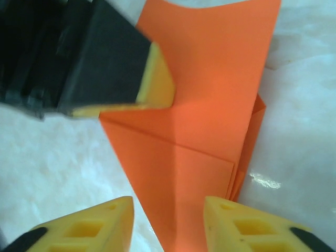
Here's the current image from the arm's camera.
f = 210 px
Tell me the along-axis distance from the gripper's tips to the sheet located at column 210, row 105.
Roughly 5.2 cm.
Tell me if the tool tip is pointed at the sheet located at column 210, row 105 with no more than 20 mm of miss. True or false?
False.
